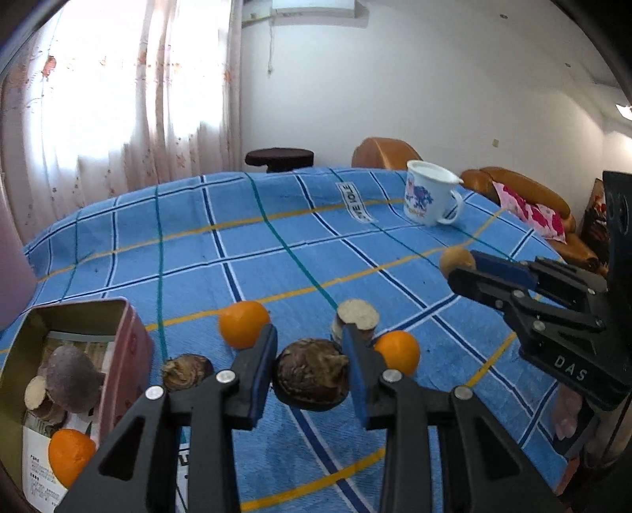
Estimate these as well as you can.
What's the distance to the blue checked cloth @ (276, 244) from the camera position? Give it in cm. I'd estimate 29.9 cm.
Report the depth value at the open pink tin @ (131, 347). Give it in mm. The open pink tin @ (131, 347) sits about 126 mm away.
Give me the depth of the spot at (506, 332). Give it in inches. Looks like 7.1 in.
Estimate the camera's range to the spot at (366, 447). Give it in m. Maybe 0.115 m.
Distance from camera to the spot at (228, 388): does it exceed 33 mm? yep
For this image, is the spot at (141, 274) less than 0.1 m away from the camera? nope
